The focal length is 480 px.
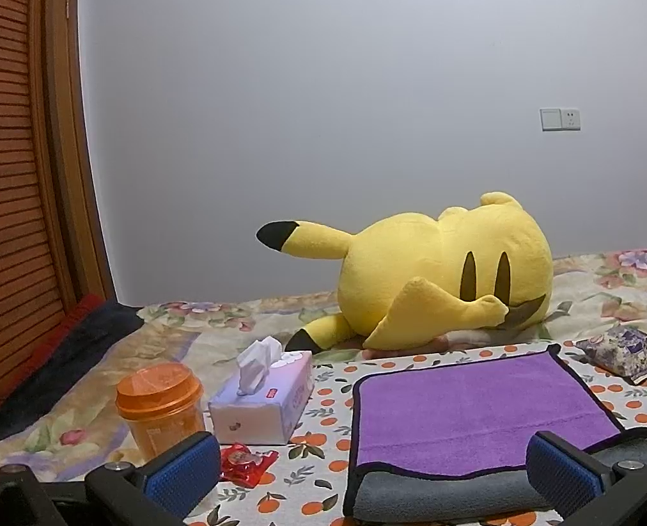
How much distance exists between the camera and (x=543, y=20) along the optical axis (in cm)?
162.1

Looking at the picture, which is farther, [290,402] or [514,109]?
[514,109]

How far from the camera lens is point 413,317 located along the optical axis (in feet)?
2.356

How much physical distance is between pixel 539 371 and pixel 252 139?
1.538 meters

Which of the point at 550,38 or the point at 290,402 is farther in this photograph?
the point at 550,38

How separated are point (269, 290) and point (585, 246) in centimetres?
133.7

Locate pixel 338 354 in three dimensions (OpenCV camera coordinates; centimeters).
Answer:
(2.5, 15.8, 81.1)

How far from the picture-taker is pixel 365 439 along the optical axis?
492mm

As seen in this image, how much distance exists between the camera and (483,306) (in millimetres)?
723

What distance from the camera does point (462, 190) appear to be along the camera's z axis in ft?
5.902

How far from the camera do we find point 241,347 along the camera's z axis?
3.009 feet

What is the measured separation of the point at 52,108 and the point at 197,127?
3.252 feet

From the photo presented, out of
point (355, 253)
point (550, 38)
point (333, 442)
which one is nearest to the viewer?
point (333, 442)

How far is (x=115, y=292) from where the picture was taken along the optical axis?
6.594 ft

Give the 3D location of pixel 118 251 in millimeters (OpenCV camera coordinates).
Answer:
(-927, -71, 2018)

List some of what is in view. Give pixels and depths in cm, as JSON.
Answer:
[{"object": "red wrapper", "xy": [244, 461], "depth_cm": 46.0}, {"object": "yellow plush toy", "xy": [436, 285], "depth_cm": 70.5}, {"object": "purple towel", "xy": [468, 407], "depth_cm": 52.4}, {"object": "tissue box", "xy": [263, 400], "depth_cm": 50.9}, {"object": "orange jar", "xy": [158, 410], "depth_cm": 37.0}]

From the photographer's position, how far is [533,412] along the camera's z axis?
48.2 centimetres

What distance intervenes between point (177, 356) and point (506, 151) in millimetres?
1468
